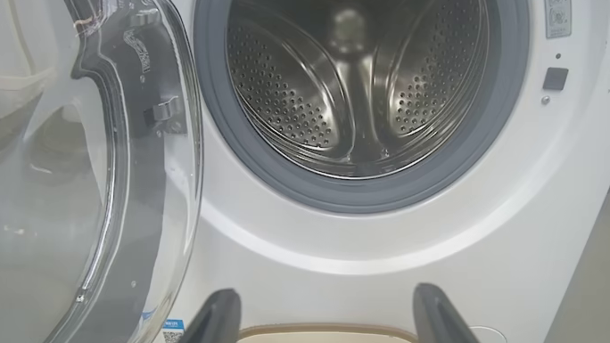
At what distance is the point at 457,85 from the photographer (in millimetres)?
495

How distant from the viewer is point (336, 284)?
549 millimetres

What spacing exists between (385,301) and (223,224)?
22.9cm

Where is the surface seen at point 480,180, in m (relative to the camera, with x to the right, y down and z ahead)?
(0.201, 0.011, 0.499)

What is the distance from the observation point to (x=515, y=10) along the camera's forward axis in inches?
16.64

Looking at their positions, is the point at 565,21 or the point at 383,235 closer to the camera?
the point at 565,21

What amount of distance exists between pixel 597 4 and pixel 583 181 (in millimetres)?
182

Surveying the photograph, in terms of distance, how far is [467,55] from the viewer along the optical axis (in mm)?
479

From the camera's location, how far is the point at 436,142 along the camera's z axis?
506 mm

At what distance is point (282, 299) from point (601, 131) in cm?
41.6

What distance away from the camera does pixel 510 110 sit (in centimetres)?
46.6

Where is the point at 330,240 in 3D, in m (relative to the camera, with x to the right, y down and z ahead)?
(0.031, 0.086, 0.541)

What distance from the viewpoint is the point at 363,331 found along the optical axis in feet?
1.86

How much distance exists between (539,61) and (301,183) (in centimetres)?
28.2

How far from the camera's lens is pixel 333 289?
55.3 centimetres

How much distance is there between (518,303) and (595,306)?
381mm

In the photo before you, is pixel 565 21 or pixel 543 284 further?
pixel 543 284

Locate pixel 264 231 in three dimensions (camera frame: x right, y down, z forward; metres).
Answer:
(-0.049, 0.074, 0.536)

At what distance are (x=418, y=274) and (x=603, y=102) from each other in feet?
0.91

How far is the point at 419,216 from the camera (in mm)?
522
